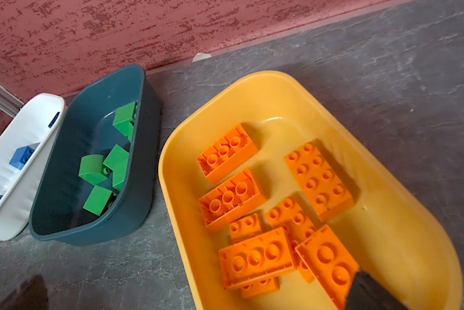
[request] Which direction would be a mistaken instruction for sliding from the orange lego at <330, 199> over to the orange brick at <236, 197> in this image, left or right?
[reply] right
[request] If I push the orange lego at <330, 199> from its right side, will it move toward the centre or away from the centre of the photo?
[reply] toward the centre
